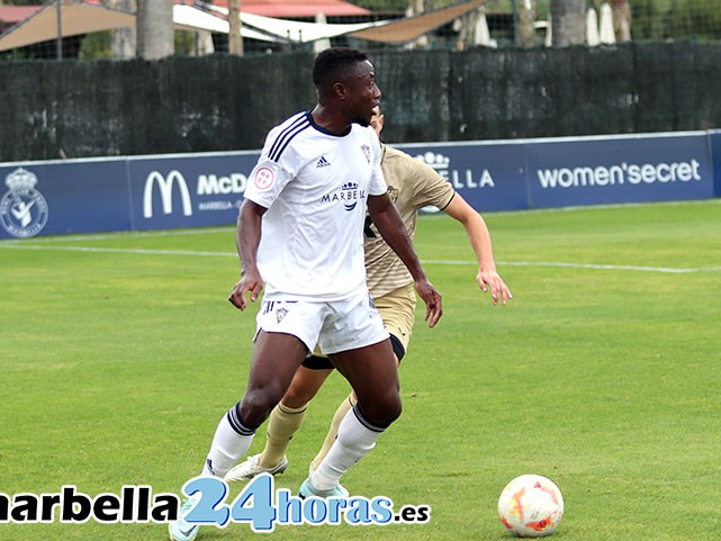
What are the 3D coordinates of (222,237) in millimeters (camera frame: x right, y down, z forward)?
(-2151, -507, 24074)

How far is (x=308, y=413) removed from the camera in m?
9.83

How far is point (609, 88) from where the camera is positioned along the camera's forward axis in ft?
106

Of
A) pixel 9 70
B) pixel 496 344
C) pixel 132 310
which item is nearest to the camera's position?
pixel 496 344

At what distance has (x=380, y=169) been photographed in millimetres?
7243

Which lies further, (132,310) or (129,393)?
(132,310)

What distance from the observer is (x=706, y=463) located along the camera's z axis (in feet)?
26.0

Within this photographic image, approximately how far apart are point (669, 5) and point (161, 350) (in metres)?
56.1

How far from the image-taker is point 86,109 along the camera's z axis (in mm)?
27750

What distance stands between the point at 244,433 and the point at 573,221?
1966cm

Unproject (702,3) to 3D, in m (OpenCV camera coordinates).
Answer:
(14.54, -11.33, 66.02)

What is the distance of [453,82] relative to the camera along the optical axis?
102ft

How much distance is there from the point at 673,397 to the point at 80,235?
16065mm

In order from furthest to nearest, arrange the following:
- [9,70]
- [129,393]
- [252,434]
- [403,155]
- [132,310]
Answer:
[9,70] → [132,310] → [129,393] → [403,155] → [252,434]

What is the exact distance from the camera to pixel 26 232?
2426cm

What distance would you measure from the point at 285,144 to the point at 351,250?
545 millimetres

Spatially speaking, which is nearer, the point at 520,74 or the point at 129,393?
the point at 129,393

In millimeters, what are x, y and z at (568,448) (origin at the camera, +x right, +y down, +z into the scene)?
(1130, 965, 8426)

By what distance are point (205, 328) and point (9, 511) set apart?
22.0 ft

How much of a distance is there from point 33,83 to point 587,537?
2224cm

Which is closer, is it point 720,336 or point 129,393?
point 129,393

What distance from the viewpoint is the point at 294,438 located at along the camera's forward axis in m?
9.01

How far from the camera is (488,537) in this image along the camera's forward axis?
664 cm
